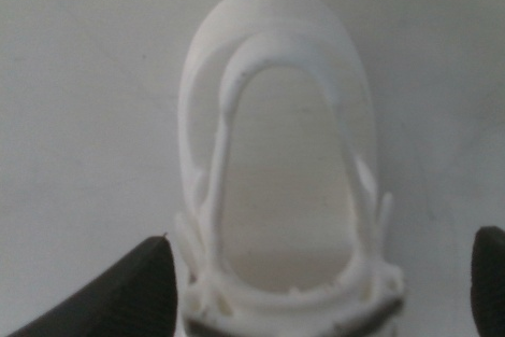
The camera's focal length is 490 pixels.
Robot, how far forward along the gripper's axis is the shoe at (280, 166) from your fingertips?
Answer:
Along the gripper's pointing direction, the shoe at (280, 166) lies ahead of the fingertips by 1.7cm.
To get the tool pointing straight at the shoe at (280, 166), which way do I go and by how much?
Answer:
In its own frame, the gripper should go toward the shoe at (280, 166) by 1.2cm left and 1.8cm up.
